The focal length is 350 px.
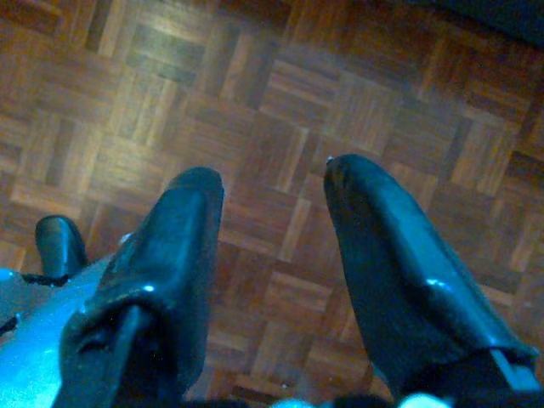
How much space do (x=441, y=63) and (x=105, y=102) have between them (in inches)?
26.15

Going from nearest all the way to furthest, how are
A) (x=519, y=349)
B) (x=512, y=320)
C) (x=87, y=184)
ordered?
(x=519, y=349), (x=87, y=184), (x=512, y=320)

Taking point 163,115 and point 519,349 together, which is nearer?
point 519,349

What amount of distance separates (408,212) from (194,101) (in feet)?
2.08

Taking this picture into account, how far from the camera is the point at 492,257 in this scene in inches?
30.24

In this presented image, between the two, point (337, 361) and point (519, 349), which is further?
point (337, 361)

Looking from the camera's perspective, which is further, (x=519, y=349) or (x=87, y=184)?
(x=87, y=184)

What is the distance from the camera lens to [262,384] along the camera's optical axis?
735 millimetres

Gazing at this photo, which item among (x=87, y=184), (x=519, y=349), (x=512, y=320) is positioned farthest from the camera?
(x=512, y=320)

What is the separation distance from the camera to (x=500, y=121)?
2.400ft

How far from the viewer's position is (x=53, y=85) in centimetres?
61.4

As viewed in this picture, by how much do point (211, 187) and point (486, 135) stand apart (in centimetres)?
82.2

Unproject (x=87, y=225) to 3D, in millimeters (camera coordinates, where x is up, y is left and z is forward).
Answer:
(-48, 345, 644)

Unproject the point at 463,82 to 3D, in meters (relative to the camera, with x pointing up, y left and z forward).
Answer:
(0.245, -0.404, 0.711)

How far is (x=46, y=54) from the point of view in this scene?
1.995 ft

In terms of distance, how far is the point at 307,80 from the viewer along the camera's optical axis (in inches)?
26.33

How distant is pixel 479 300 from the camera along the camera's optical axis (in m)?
0.06

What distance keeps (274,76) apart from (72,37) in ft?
1.21

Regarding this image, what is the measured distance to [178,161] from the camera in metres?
0.65

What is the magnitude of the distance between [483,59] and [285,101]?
1.406 ft

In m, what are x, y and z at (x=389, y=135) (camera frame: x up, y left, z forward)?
(0.133, -0.246, 0.706)

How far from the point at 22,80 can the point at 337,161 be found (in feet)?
2.35

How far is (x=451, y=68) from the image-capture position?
2.308 feet
